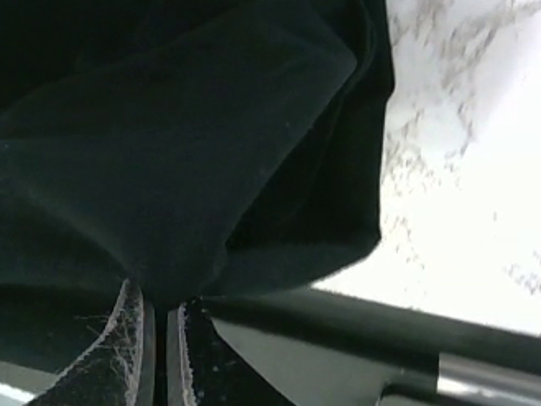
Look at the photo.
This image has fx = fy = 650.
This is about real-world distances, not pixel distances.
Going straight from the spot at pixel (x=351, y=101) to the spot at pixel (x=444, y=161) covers 51 mm.
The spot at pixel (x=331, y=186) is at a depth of 296 mm.
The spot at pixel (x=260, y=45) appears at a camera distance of 259 mm.
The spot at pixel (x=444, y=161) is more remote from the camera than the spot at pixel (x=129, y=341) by 198 mm.
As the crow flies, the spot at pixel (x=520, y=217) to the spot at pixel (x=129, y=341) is 239 mm.
